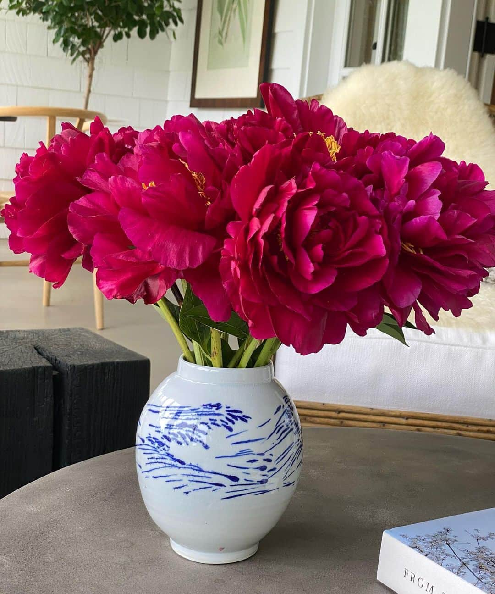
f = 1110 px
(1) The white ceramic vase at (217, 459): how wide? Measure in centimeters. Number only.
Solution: 17.0
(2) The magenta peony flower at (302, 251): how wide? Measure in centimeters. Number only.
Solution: 14.9
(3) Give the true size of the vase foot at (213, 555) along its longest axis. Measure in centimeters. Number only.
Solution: 8.9
